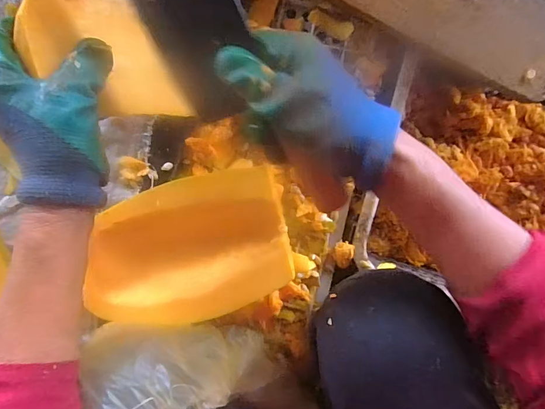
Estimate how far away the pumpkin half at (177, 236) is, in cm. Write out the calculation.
Edge pixels: (88, 254), (292, 254)
Real span ≈ 20.3 cm
Span in pixels = 292 - 88 = 204 px
Focal length ≈ 370 px
Depth = focal length * real span / span in pixels = 370 * 20.3 / 204 = 36.8 cm
